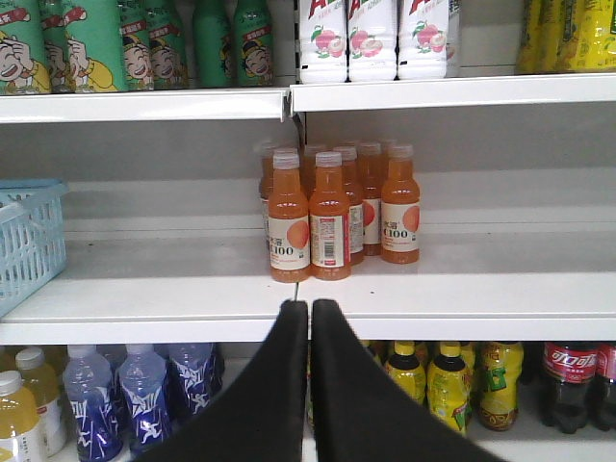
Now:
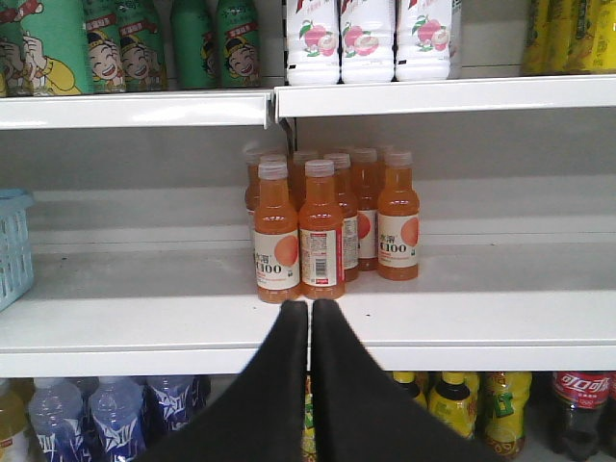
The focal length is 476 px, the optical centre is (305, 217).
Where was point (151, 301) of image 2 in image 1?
[174, 281]
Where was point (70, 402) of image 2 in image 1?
[100, 372]
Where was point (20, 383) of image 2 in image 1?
[54, 357]
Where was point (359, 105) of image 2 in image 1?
[364, 101]
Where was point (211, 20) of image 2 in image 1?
[229, 24]
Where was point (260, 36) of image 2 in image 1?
[274, 38]
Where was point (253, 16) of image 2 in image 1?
[268, 21]
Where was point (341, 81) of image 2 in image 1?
[348, 79]
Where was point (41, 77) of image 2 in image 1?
[84, 76]
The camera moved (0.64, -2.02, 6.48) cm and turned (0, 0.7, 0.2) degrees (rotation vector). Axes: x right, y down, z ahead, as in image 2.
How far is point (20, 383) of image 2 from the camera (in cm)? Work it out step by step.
In image 1: (54, 357)
Lens distortion: small
Without the rotation = (54, 357) rotated by (0, -0.7, -0.2) degrees = (47, 359)
Parallax in x = 47 - 20 = 27 px
Pixels from centre = 47 - 305 = -258 px
Depth = (focal length * move right - pixels from centre * move ahead) / parallax = (476 * 0.64 - (-258) * 6.48) / 27 = (304.64 - (-1671.84)) / 27 = 1976.48 / 27 = 73.2 cm
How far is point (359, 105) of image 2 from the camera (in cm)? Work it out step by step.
In image 1: (364, 101)
Lens distortion: small
Without the rotation = (364, 101) rotated by (0, -0.7, -0.2) degrees = (358, 101)
Parallax in y = 101 - 105 = -4 px, too small to triangulate
Depth ≈ 47.8 cm
